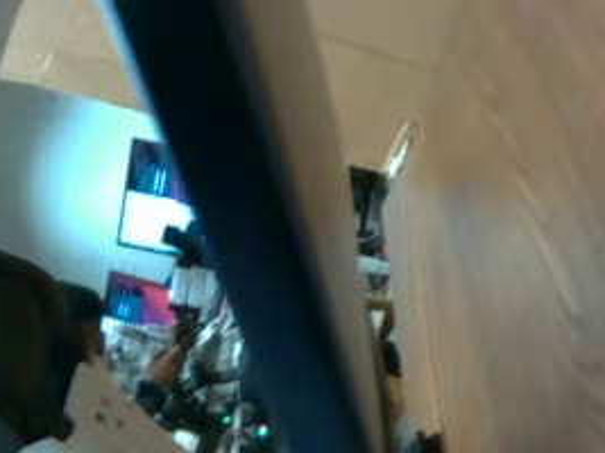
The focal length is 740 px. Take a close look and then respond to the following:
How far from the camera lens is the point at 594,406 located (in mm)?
423

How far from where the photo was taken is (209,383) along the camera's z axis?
83.10 inches

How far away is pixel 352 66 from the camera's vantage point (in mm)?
898

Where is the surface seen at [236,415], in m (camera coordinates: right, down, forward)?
(-0.191, 0.541, 2.071)

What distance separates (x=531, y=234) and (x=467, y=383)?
13.2 centimetres

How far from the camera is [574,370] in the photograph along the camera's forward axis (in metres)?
0.45

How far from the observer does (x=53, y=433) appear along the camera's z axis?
338mm

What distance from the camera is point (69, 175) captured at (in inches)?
146.17

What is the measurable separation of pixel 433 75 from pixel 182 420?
1.49m

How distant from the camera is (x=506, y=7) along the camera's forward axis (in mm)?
708

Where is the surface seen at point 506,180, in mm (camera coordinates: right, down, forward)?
(164, -37, 616)

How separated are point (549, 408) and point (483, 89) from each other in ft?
1.14

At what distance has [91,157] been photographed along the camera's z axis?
3.66 metres

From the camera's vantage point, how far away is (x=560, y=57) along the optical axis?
57.1 centimetres

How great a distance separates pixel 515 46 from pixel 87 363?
1.564 feet

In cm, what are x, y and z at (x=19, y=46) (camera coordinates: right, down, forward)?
(-35.8, -22.7, 90.7)

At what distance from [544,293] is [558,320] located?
0.03m
